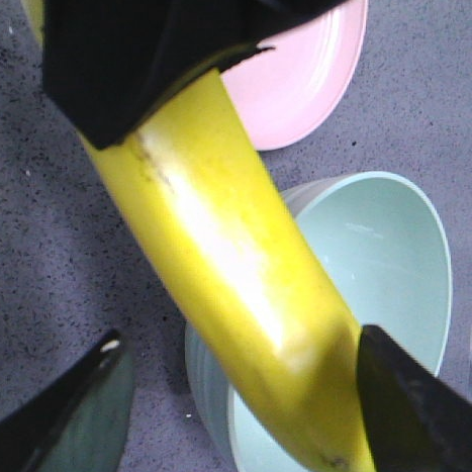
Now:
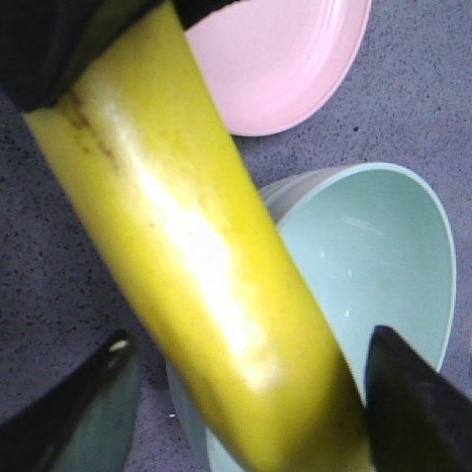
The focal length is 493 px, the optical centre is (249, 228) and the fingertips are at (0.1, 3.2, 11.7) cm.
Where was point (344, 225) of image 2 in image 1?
[345, 231]
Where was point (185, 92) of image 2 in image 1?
[225, 126]
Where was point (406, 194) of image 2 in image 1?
[403, 201]
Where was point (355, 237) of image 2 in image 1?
[356, 242]
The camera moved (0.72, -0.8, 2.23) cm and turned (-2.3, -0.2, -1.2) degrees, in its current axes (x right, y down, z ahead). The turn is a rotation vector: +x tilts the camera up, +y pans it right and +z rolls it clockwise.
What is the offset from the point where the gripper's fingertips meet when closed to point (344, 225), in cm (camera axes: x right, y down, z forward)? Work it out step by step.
Match in image 1: (345, 231)
Lens distortion: small, but there's too little parallax to triangulate reliably
Estimated depth ≈ 33.5 cm
Right of the camera = (x - centre x) * depth / focal length = (344 - 249) * 33.5 / 493 = 6.5 cm
Down from the camera = (y - centre y) * depth / focal length = (225 - 228) * 33.5 / 493 = -0.2 cm
Offset = (right, down, depth) - fingertips = (6.5, -0.2, 33.5) - (0.1, 3.2, 11.7) = (6.4, -3.4, 21.8) cm
If I closed now, would that point be between the fingertips? no
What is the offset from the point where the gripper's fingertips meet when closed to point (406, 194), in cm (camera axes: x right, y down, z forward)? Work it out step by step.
Match in image 1: (403, 201)
Lens distortion: small
Without the rotation = (403, 201) rotated by (2.3, 0.2, 1.2) degrees = (406, 184)
Parallax in y = 184 - 194 = -10 px
Pixels from centre = 184 - 228 = -44 px
Depth = (focal length * move down - pixels from centre * move ahead) / parallax = (493 * (-0.8) - (-44) * 2.23) / (-10) = (-394.4 - (-98.12)) / (-10) = -296.28 / (-10) = 29.6 cm
Right of the camera = (x - centre x) * depth / focal length = (406 - 249) * 29.6 / 493 = 9.4 cm
Down from the camera = (y - centre y) * depth / focal length = (194 - 228) * 29.6 / 493 = -2.0 cm
Offset = (right, down, depth) - fingertips = (9.4, -2.0, 29.6) - (0.1, 3.2, 11.7) = (9.3, -5.2, 17.9) cm
If I closed now, would that point be between the fingertips? no
